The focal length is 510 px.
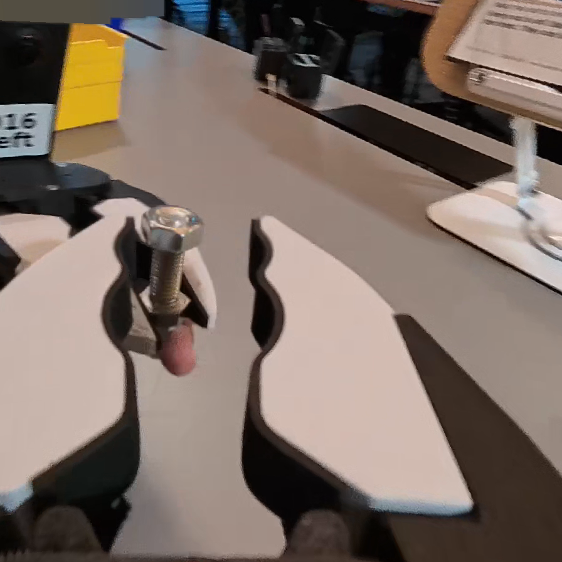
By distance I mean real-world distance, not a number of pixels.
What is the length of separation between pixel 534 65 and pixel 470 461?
0.41 meters

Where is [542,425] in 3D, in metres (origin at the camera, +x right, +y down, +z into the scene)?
(0.147, 0.083, 0.334)

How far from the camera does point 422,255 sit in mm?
466

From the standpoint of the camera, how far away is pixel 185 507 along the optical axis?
245 mm

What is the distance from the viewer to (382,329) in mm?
97

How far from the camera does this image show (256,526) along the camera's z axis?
0.25 m

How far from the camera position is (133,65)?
82.6 centimetres

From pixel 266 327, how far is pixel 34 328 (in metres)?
0.04

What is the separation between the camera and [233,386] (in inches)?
12.20

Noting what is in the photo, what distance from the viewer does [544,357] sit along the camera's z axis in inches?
15.09

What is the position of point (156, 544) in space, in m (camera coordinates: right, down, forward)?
(-0.059, 0.118, 0.230)

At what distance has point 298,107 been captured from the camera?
0.76 meters

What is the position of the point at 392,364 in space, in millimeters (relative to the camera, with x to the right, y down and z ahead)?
(17, 13, 89)

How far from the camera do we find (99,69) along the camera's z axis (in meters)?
0.55
